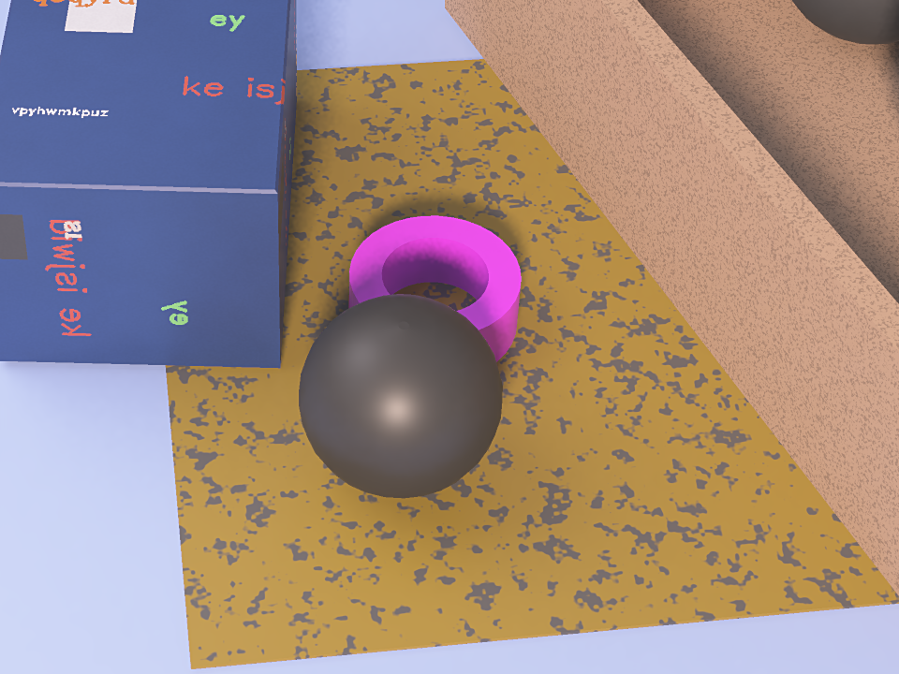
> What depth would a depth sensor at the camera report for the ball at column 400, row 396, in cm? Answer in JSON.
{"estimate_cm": 62.3}
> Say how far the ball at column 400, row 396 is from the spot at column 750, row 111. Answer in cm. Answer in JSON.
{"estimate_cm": 21.4}
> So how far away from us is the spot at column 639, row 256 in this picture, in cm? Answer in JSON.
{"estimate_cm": 73.4}
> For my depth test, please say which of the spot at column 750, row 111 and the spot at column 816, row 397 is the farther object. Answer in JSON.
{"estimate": "spot at column 750, row 111"}
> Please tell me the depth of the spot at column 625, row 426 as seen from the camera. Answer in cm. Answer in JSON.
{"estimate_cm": 68.6}
